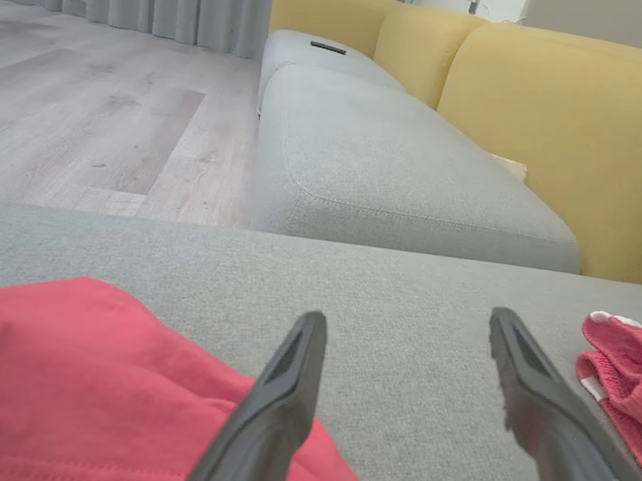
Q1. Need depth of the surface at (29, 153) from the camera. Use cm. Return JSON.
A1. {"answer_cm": 130.8}

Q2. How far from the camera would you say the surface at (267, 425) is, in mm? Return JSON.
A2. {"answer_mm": 72}

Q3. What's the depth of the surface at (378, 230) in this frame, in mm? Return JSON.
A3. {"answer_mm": 622}

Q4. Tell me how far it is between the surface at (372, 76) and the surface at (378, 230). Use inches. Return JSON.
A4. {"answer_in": 46.9}

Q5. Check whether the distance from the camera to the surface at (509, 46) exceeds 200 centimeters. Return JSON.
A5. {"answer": false}

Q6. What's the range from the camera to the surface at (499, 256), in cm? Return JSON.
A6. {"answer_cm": 65.9}

